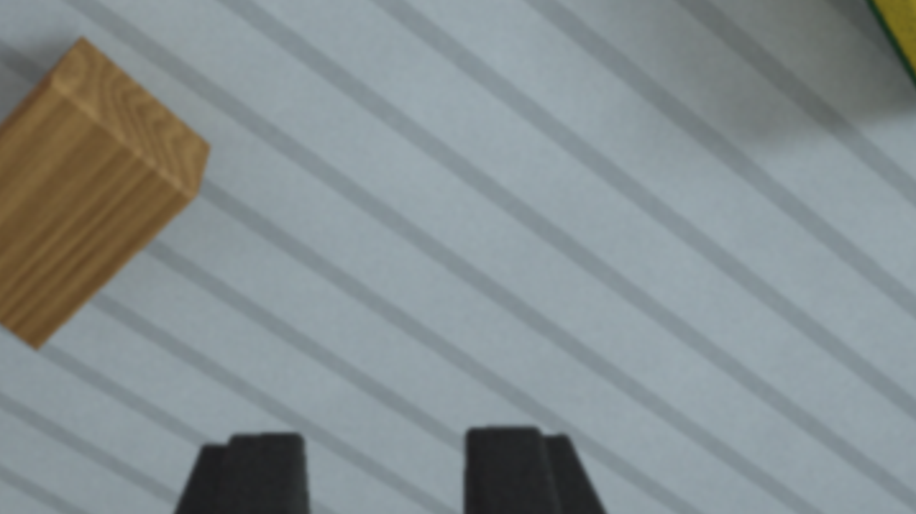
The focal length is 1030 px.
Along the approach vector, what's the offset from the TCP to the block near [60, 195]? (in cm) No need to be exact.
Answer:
11
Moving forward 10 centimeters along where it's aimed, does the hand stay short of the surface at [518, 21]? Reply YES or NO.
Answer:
YES
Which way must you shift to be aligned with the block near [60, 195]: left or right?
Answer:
left
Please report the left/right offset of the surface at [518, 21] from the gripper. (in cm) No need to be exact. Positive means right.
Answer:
3
